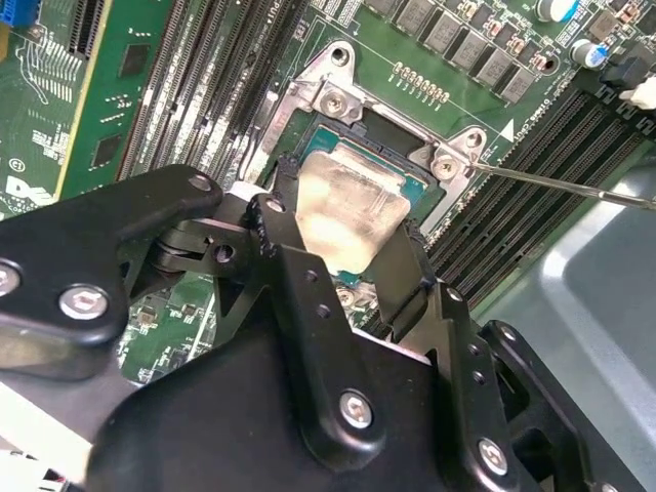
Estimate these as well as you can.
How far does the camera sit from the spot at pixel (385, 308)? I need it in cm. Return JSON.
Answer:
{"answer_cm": 13.8}
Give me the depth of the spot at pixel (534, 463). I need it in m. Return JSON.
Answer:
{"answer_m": 0.089}
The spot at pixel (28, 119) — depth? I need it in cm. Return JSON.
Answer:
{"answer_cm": 13.5}
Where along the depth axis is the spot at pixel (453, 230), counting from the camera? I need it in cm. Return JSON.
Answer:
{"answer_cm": 16.4}
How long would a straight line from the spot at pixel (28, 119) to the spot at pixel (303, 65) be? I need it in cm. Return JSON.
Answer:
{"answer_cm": 9.5}
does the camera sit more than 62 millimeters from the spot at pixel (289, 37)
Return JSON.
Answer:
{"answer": true}
